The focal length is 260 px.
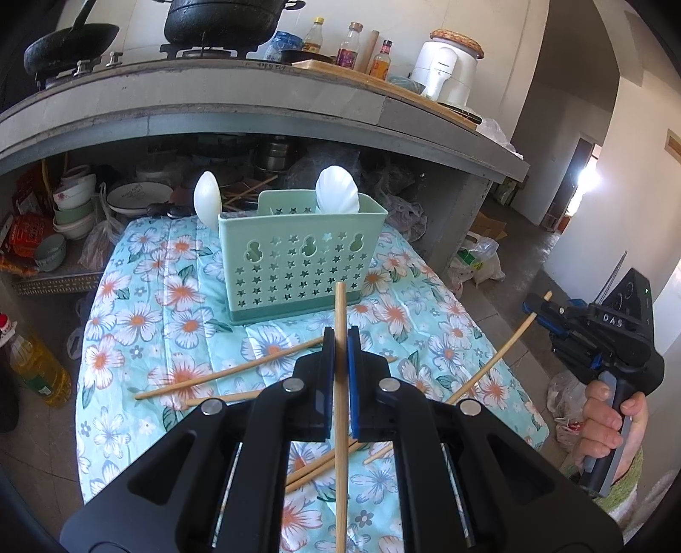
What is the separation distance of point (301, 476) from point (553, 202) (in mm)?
5432

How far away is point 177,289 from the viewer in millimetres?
295

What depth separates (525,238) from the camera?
2883 millimetres

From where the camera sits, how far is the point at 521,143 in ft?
11.498

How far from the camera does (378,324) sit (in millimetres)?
334

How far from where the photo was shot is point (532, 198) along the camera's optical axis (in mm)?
3730

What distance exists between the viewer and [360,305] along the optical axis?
1.170 ft

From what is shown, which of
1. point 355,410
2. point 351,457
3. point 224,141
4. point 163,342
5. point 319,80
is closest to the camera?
point 355,410

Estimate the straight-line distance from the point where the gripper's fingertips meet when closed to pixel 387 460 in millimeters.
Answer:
167

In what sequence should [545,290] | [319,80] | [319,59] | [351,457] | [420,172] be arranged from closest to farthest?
1. [351,457]
2. [319,80]
3. [319,59]
4. [420,172]
5. [545,290]

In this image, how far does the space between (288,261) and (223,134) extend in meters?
0.587

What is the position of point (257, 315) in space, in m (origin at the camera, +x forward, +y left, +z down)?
(0.304, 0.103, 0.054)

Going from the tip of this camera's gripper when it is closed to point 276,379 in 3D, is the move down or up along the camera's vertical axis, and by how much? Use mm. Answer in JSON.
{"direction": "down", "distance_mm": 78}

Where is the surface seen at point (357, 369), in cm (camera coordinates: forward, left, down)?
(9.0, -0.5, 3.6)

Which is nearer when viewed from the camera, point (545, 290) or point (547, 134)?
point (545, 290)

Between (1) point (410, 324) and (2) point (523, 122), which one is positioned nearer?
(1) point (410, 324)

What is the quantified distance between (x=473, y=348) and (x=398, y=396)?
351mm

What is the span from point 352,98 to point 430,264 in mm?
630

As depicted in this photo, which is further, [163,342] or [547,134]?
[547,134]

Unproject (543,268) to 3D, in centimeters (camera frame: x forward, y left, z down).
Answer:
(222.1, -217.7, -2.8)

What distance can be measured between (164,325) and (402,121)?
1.585ft

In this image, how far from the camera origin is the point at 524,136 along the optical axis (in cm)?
339.9

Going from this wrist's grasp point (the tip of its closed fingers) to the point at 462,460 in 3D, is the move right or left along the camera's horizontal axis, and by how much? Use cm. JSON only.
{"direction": "right", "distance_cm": 3.3}

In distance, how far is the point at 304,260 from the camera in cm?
28.5

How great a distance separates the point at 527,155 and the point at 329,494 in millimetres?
5266

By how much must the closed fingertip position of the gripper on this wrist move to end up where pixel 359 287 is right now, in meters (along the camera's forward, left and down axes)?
(0.230, -0.024, -0.011)

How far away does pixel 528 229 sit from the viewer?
10.909 ft
